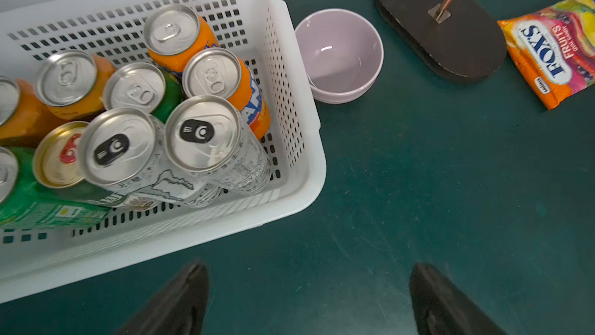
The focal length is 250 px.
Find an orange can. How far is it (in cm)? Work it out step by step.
Pixel: (74, 74)
Opposite edges: (63, 117), (83, 51)
Span in pixels = √((83 - 63)² + (117 - 51)²) = 69 px
Physical span ≈ 6.1 cm
Distance = focal length · physical span / span in pixels = 250 · 6.1 / 69 = 22.1 cm
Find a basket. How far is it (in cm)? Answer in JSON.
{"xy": [12, 264], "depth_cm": 24.9}
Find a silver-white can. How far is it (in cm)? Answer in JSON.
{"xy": [213, 147], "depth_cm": 17.8}
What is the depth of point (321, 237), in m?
0.296
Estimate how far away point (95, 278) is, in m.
0.283
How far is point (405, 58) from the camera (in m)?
0.367
